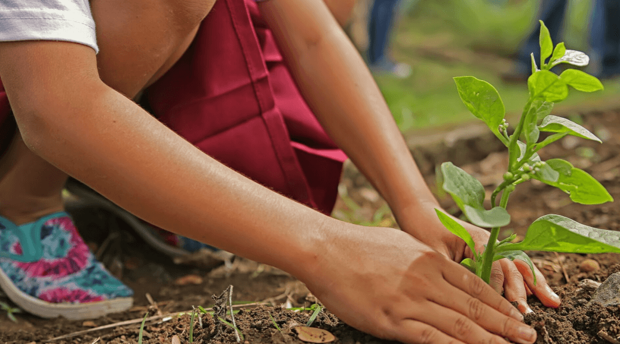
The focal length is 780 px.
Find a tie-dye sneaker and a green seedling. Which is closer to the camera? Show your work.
Tie-dye sneaker: at (152, 232), depth: about 84.9 cm
Green seedling: at (529, 166), depth: about 50.4 cm
Compare the depths: 50.4 < 84.9
Answer: green seedling
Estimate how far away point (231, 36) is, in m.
0.729
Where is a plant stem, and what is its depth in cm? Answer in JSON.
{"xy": [492, 241], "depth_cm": 54.0}
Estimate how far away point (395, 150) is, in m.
0.689
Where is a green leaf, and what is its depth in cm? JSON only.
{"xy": [471, 197], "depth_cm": 51.8}
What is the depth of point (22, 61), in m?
0.514
